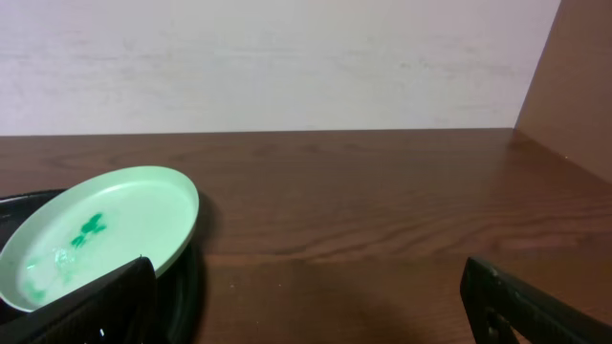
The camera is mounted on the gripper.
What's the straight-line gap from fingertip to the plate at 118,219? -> Around 12.1in to the plate at 118,219.
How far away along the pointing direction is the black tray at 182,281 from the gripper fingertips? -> 5.5in in the pointing direction.
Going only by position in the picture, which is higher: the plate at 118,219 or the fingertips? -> The plate at 118,219 is higher in the picture.
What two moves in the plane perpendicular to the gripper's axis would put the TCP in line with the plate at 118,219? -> Go 7.8in to the left and 4.4in down.
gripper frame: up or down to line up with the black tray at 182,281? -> It's down.
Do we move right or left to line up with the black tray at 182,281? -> It's left for the black tray at 182,281.
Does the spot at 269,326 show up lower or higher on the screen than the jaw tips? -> The spot at 269,326 is lower in the picture.
